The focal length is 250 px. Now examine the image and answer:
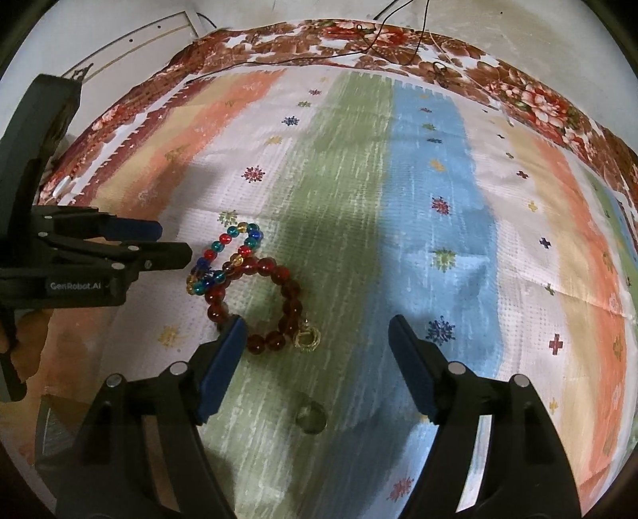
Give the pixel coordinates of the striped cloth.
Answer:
[438,159]

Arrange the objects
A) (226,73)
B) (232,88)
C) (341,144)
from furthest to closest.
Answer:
(226,73), (232,88), (341,144)

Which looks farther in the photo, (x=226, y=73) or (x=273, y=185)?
(x=226, y=73)

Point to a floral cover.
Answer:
(319, 43)

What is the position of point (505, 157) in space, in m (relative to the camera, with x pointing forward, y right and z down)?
(0.267, 0.282, -0.153)

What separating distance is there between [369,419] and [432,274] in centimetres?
11.7

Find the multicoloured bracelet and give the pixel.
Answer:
(223, 239)

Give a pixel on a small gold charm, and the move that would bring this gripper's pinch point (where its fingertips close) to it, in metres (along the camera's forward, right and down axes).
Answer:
[304,339], offset (0.030, -0.011, 0.019)

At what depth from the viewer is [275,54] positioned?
48.0 centimetres

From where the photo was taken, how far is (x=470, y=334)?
0.489 ft

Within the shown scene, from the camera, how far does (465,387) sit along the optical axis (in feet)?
0.204

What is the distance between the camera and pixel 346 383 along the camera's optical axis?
0.144 m

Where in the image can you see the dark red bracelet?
(293, 305)

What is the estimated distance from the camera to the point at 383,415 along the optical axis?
0.427ft

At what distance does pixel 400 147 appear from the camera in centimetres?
25.9

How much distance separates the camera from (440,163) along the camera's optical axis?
0.806 feet

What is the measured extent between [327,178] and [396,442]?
233 mm

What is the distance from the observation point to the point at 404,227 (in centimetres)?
20.2

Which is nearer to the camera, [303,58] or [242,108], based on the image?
[242,108]

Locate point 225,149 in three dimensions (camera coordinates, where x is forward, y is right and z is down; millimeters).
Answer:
(265, -115, -134)

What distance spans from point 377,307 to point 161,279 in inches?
7.06

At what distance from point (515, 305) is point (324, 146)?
10.14 inches
